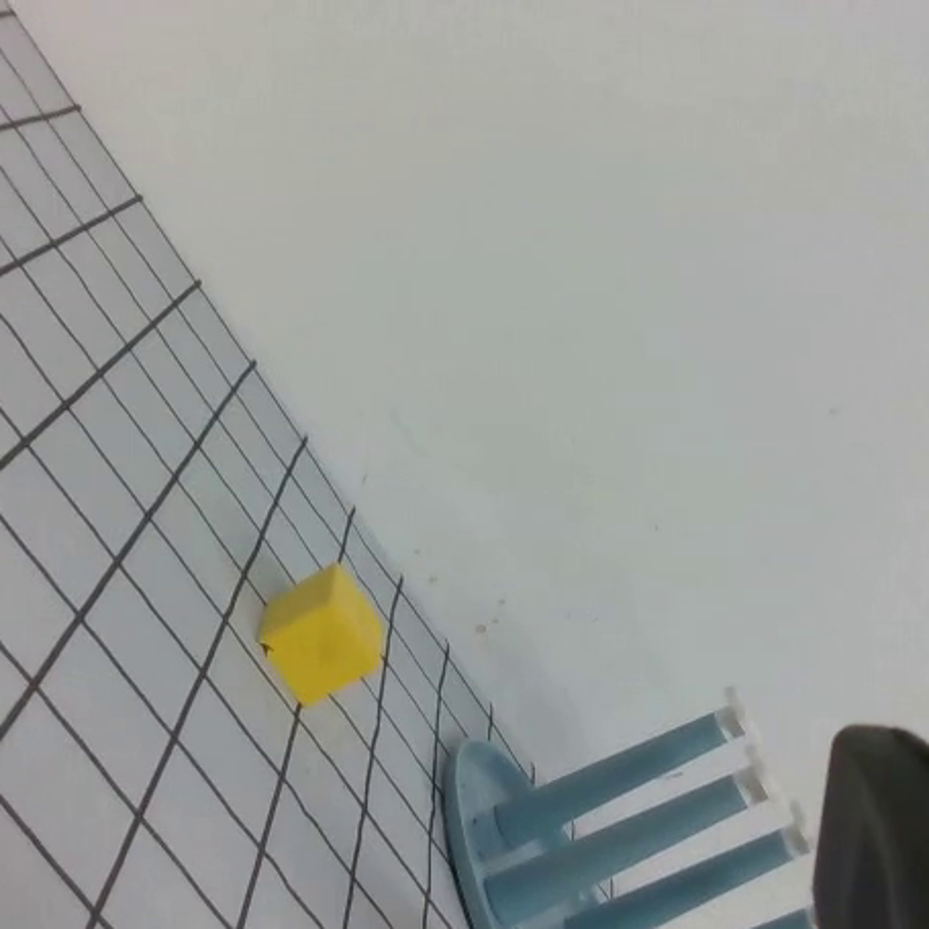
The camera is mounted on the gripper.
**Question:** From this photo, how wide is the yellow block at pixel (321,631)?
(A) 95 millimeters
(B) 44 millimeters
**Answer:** (B)

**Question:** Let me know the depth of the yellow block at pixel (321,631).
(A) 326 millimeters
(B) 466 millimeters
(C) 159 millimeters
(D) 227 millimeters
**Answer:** (B)

